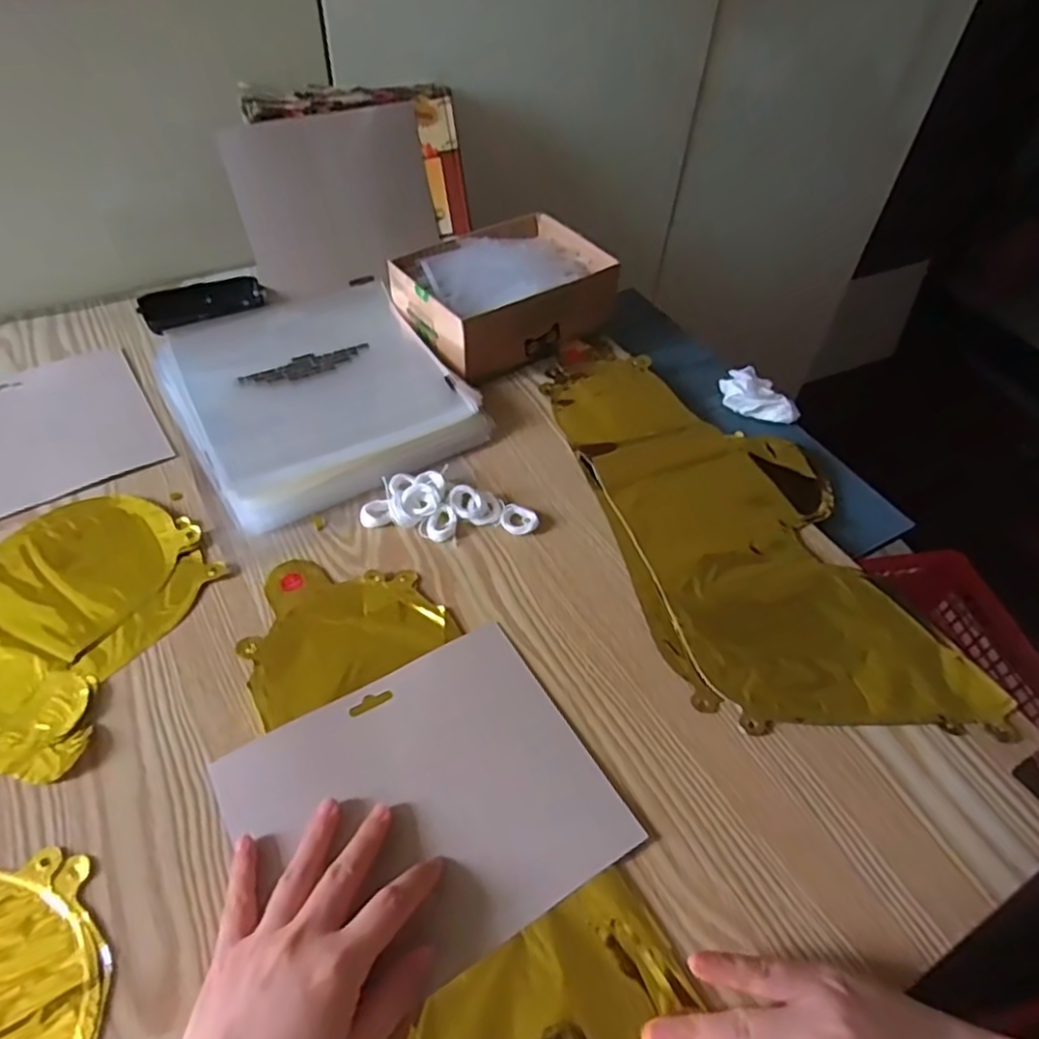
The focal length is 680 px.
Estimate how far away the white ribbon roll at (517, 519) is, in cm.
51.4
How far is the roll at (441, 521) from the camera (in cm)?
50.5
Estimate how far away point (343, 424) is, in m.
0.565
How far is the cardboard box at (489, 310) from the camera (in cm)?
65.0
